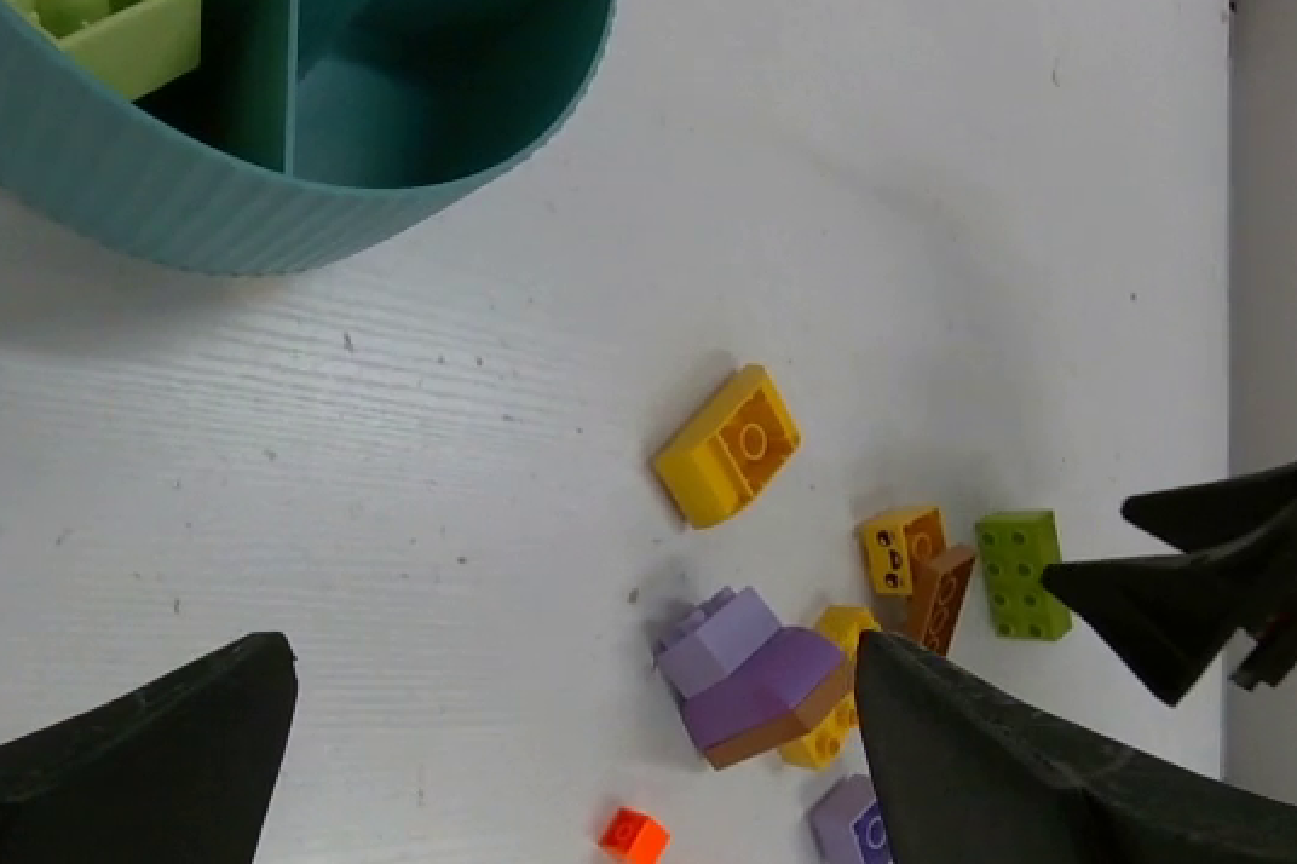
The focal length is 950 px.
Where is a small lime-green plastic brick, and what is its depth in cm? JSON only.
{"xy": [1019, 540], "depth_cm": 46.4}
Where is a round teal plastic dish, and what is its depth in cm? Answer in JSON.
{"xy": [359, 88], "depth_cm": 25.8}
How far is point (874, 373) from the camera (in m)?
0.428
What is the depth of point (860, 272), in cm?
42.2
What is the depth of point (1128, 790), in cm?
8.2
